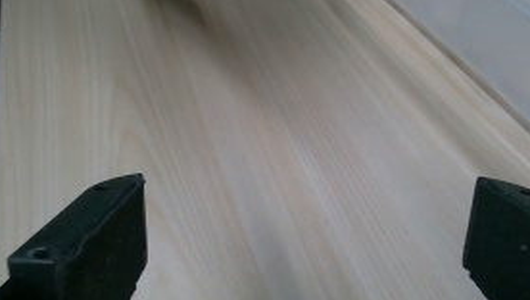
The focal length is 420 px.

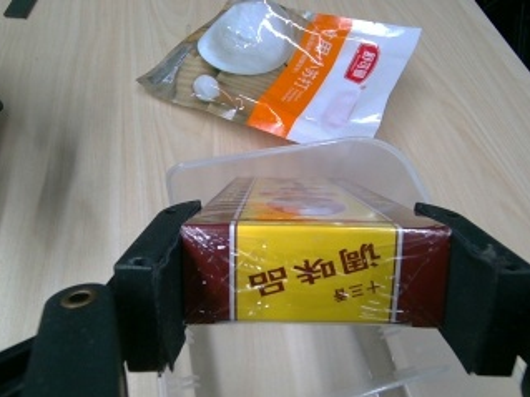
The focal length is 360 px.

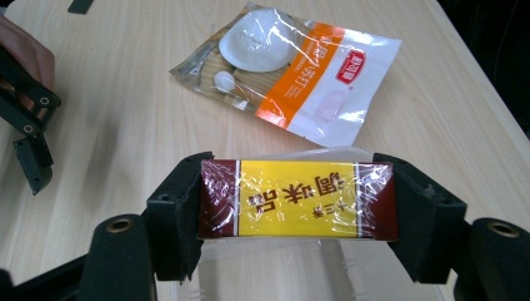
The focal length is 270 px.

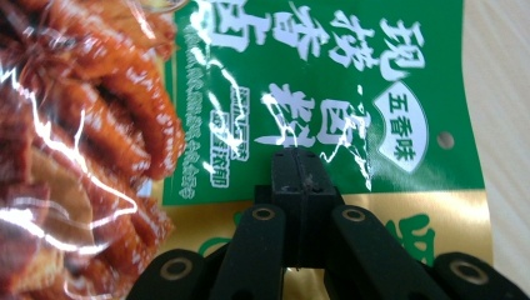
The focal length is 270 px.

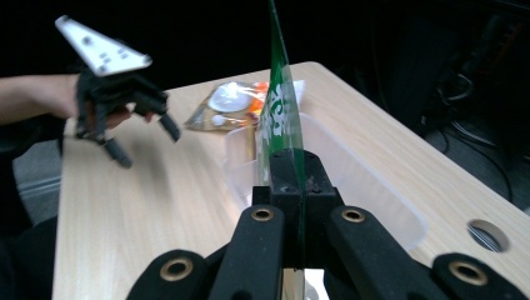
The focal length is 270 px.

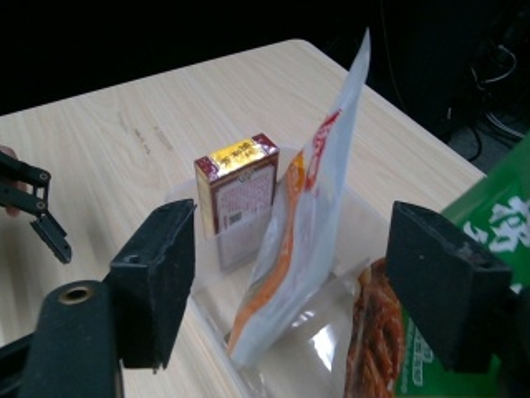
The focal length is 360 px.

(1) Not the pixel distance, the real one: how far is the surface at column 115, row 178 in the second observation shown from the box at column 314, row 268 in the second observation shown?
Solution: 24.4 cm.
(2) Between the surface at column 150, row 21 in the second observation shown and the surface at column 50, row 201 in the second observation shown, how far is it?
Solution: 22.3 cm.
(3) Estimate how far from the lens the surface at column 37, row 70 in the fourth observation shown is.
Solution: 10.5 cm.
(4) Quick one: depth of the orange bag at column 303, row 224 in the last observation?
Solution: 17.1 cm.
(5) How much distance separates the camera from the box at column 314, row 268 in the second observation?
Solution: 7.4 cm.
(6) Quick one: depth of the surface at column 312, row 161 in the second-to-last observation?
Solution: 9.7 cm.
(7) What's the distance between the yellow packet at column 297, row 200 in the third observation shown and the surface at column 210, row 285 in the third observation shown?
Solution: 17.4 cm.
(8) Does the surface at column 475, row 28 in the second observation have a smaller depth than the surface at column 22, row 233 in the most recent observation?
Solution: No.
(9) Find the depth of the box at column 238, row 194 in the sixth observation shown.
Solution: 26.9 cm.
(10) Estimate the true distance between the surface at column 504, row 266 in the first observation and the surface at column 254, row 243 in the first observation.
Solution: 9.7 cm.
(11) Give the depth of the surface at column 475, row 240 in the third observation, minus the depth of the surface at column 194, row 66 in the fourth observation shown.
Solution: -6.1 cm.
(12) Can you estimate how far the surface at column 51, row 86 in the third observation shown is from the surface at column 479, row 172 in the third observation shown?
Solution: 41.4 cm.
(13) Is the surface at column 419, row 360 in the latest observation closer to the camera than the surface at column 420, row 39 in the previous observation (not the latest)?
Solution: Yes.
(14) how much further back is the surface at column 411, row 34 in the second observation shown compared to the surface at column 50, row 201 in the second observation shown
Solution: 5.0 cm.
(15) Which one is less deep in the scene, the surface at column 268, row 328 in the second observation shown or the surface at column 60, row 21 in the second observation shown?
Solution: The surface at column 268, row 328 in the second observation shown.
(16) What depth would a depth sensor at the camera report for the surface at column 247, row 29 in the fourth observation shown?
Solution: 12.9 cm.
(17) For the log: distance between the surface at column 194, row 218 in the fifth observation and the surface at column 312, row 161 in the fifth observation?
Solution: 31.4 cm.
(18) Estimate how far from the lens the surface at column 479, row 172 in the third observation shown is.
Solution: 28.6 cm.
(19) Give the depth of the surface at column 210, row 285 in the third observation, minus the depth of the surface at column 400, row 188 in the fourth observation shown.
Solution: 8.2 cm.
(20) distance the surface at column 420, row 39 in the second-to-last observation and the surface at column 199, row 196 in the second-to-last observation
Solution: 135.4 cm.
